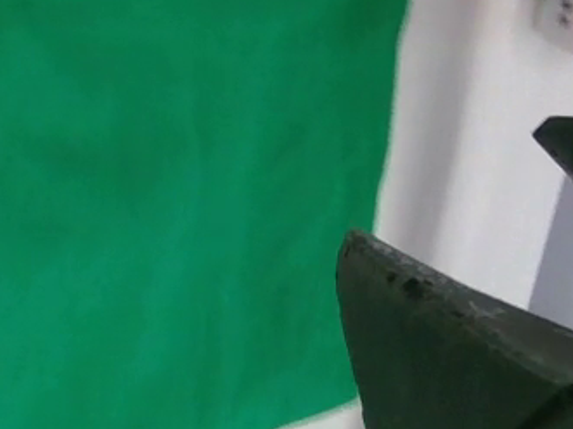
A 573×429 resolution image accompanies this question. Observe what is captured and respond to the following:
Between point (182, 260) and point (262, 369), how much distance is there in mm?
98

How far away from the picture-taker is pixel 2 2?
201 millimetres

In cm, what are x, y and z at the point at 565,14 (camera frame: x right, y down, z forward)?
(18.4, -13.7, 54.6)

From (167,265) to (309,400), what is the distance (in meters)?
0.15

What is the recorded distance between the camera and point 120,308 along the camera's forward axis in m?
0.28

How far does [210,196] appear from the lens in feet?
1.01

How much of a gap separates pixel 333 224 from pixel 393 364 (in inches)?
10.36

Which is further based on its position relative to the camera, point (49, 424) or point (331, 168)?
point (331, 168)

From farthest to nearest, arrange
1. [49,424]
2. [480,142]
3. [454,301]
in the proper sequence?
[480,142] > [49,424] > [454,301]

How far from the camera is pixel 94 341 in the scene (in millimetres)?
278

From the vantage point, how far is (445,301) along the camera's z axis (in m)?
0.11

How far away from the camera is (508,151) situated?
609 millimetres

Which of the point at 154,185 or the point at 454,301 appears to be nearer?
the point at 454,301

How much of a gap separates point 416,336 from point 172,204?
0.19 m

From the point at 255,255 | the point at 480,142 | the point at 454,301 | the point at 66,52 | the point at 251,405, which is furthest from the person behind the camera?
the point at 480,142

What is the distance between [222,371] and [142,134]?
0.13m

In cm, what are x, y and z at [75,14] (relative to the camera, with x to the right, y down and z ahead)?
(-6.9, -6.6, 23.3)

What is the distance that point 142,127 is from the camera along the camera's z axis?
26.9cm

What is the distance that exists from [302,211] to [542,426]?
0.28 m

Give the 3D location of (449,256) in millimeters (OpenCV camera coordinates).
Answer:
(115, 30, 593)

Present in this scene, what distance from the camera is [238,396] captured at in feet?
1.21

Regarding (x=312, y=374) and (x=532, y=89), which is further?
(x=532, y=89)

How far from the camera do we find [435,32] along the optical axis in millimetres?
458
